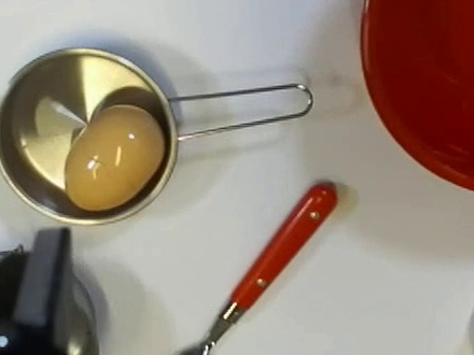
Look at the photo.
<question>i need the depth for the egg at (117, 150)</question>
<answer>~40.7 centimetres.</answer>
<question>how long is the egg at (117, 150) actually, not in the image</question>
<answer>~6.1 centimetres.</answer>
<question>I'm about to grab the egg at (117, 150). How wide is it?</question>
<answer>~4.3 centimetres.</answer>
